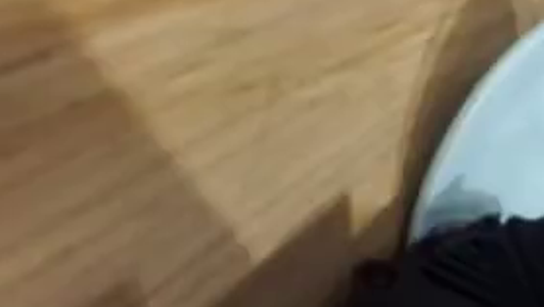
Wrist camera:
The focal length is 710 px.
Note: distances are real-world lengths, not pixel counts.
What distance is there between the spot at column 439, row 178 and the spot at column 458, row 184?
0.7 inches
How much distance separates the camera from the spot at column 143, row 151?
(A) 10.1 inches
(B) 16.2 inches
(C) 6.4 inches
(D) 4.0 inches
D
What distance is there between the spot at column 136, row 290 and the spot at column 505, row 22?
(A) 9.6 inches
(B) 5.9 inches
B
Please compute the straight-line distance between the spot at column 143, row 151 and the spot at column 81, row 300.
0.9 inches
